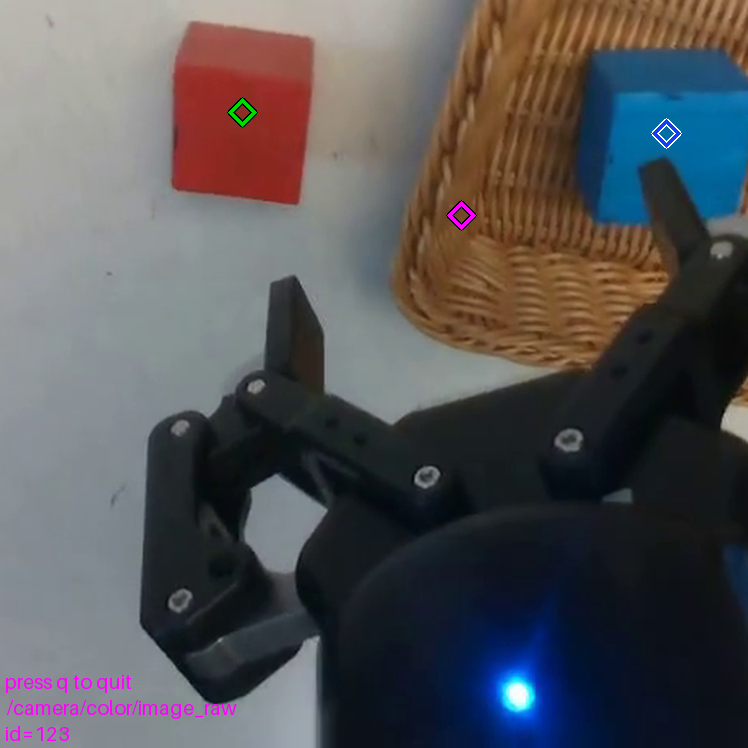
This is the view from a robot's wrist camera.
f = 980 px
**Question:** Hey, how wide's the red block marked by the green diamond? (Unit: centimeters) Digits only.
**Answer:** 4.8

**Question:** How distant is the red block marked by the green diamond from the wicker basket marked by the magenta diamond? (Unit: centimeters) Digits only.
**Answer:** 10.0

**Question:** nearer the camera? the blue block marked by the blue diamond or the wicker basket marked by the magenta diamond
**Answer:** blue block

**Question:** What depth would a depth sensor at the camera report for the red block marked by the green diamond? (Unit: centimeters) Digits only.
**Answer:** 35.5

